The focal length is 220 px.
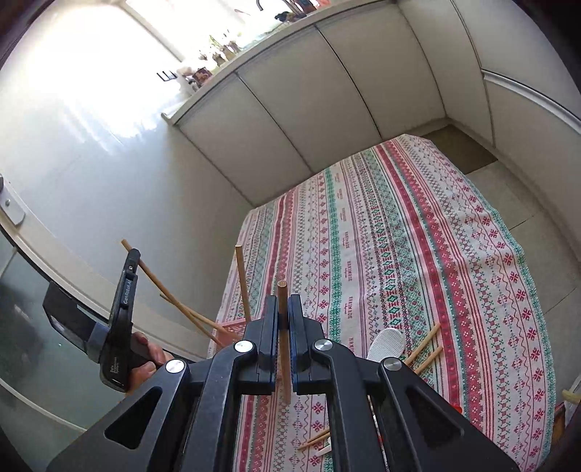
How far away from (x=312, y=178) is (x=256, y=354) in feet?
1.987

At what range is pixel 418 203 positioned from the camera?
35.8 centimetres

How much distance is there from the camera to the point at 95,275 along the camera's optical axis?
0.351m

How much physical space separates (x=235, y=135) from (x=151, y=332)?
914mm

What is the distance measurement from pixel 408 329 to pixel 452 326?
0.206 ft

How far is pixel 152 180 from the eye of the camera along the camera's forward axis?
721mm

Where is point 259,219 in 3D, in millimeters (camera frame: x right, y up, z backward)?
(-73, 77, -658)

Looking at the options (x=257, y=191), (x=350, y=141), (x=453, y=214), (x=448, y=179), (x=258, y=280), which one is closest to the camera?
(x=453, y=214)

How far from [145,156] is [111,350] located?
2.710 ft

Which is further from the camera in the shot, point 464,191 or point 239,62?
point 239,62

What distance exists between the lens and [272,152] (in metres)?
1.034

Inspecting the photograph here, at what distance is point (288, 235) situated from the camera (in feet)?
1.741

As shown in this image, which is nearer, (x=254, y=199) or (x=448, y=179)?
(x=448, y=179)

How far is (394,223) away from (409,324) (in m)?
0.188

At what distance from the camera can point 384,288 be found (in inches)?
11.98

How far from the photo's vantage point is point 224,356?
0.238 ft

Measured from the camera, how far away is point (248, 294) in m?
0.487

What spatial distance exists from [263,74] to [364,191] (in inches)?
28.29

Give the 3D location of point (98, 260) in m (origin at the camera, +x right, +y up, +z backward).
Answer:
(-0.514, -0.041, -0.460)

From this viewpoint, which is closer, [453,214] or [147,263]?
[453,214]

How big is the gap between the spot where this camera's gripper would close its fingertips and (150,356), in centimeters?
17.0

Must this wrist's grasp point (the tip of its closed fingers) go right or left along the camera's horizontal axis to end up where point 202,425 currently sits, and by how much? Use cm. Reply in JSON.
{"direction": "left", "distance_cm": 2.3}

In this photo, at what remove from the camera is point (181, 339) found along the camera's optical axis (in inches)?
19.15

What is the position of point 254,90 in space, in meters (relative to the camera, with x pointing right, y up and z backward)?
(-0.130, 0.676, -0.799)

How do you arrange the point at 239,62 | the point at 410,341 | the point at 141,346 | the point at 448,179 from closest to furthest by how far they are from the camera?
the point at 141,346 < the point at 410,341 < the point at 448,179 < the point at 239,62

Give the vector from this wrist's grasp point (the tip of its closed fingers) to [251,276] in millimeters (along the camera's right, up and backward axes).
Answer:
(-78, -37, -390)

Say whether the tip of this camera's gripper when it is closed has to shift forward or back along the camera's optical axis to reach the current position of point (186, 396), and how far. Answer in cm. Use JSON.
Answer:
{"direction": "back", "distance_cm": 7.2}
